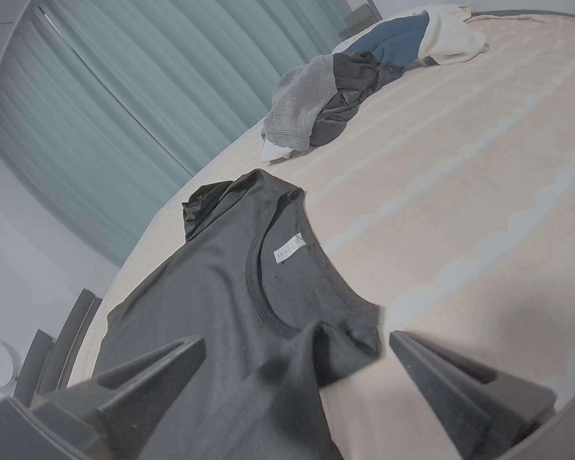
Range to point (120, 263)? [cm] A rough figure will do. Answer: roughly 211cm
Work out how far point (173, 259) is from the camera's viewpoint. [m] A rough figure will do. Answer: roughly 0.37m
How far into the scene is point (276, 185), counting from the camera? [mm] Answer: roughly 262mm
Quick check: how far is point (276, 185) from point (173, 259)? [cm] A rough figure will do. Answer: roughly 25cm
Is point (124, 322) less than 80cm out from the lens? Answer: yes
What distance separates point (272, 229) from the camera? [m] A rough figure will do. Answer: roughly 0.23m
